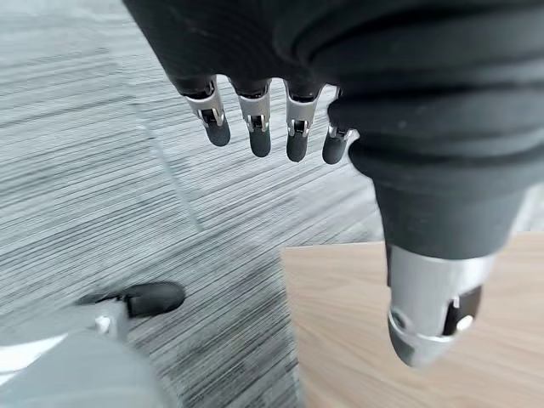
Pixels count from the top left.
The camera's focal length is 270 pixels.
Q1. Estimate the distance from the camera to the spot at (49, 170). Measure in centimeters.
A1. 48.1

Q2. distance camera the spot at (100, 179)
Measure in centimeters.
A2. 51.5

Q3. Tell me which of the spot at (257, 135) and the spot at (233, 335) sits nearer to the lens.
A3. spot at (257, 135)

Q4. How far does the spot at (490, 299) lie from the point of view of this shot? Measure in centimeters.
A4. 24.9

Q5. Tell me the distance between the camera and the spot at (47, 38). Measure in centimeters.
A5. 50.6

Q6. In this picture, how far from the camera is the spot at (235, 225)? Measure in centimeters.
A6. 63.2

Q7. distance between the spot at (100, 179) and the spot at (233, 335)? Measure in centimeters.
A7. 42.3

